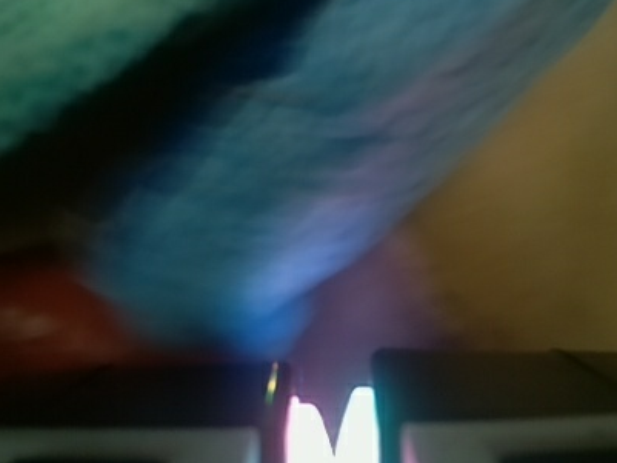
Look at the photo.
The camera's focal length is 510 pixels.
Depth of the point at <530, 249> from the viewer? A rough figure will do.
89 millimeters.
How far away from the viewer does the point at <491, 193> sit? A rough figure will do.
88 millimeters.
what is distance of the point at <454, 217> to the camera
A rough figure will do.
88 millimeters.
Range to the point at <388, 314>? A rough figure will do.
89 millimeters.
